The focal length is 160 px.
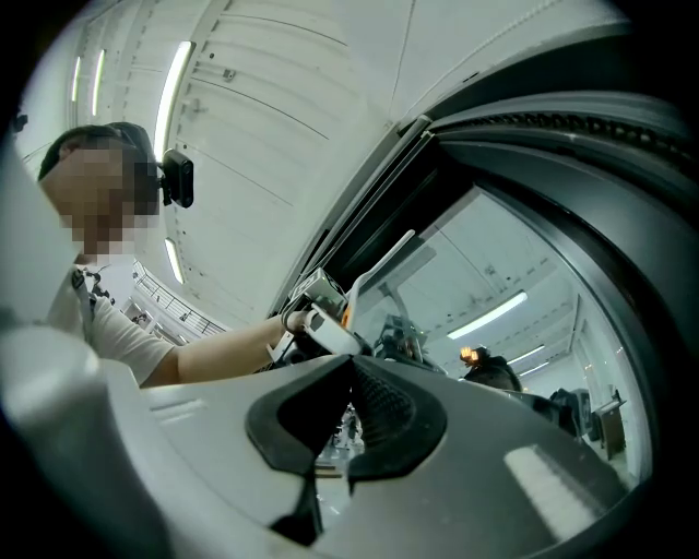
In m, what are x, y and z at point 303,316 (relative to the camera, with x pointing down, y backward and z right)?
(0.060, -0.226, -0.065)

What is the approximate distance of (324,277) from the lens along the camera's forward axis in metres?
0.261

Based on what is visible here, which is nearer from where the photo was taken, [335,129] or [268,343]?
[268,343]

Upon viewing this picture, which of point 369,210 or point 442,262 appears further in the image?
point 442,262

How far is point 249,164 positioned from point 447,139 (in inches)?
70.44

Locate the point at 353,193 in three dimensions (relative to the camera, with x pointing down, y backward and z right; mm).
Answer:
(-554, -1061, 30)

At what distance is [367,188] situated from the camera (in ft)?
1.307

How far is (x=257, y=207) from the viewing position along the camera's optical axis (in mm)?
1602

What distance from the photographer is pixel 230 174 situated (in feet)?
4.478

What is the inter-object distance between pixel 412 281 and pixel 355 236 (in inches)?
65.63

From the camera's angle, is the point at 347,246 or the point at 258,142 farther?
the point at 258,142

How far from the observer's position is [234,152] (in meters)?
1.214

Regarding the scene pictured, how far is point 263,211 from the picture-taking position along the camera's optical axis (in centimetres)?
162.0

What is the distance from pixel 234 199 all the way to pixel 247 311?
2.409 m

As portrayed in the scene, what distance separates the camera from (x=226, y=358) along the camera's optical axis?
21.7 centimetres

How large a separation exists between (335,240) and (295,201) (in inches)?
50.22

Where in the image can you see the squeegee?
[382, 269]

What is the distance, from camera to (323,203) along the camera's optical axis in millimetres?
1232
